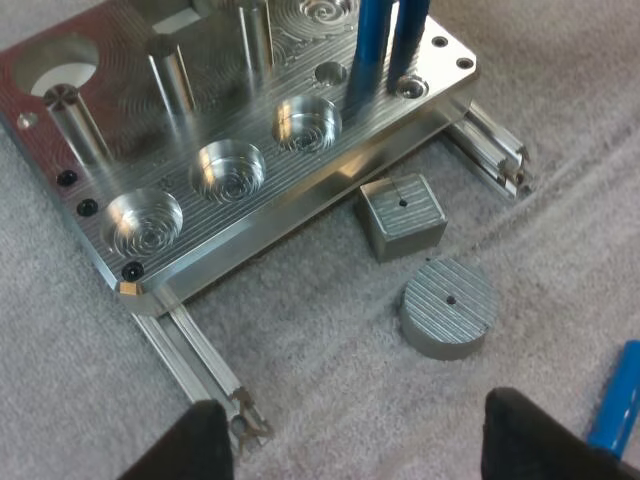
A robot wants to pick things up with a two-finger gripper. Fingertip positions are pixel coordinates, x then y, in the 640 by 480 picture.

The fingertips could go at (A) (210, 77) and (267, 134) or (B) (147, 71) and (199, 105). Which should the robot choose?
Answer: B

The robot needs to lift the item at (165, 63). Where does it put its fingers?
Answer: [[138, 97], [209, 79]]

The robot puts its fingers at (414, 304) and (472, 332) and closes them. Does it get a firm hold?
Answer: No

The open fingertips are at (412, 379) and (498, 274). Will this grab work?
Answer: Yes

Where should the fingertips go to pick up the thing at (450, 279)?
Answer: [[386, 288], [504, 343]]

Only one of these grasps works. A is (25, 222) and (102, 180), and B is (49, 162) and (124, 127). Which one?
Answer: B

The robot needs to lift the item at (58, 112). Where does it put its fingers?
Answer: [[46, 152], [117, 119]]

